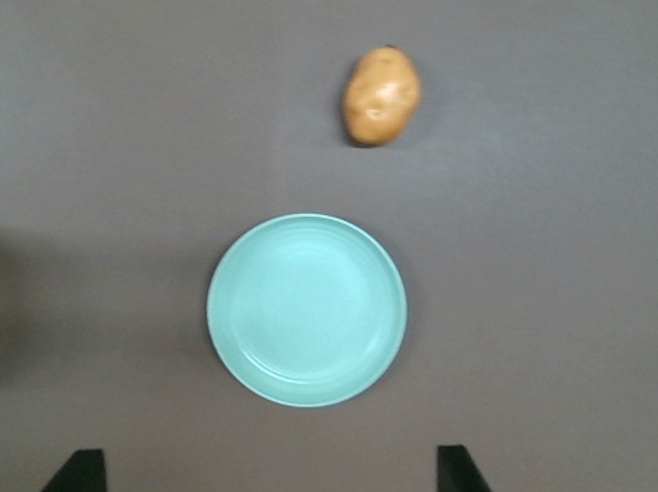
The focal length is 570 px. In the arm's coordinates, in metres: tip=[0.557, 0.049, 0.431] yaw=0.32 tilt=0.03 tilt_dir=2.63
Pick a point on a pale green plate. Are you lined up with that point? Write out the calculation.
Pale green plate: pixel (308, 302)
Going straight down, the gripper lands at: (313, 256)
Gap right in the picture ≈ -0.006 m
Gap up in the picture ≈ -0.047 m
Picture right, in the arm's axes = (cos(yaw), sin(yaw)) = (cos(0.32), sin(0.32)) = (0.949, 0.315)
Picture up, in the arm's axes = (-sin(yaw), cos(yaw)) = (-0.315, 0.949)
Move = gap right * picture right + gap up * picture up = -0.006 * (0.949, 0.315) + (-0.047) * (-0.315, 0.949) = (0.009, -0.046) m
Target = tip + move = (0.557, 0.049) + (0.009, -0.046) = (0.566, 0.003) m
Distance to move = sqrt(0.009^2 + (-0.046)^2) = 0.047 m
Lined up (within 0.02 m)? 0.047 >= 0.02, so no
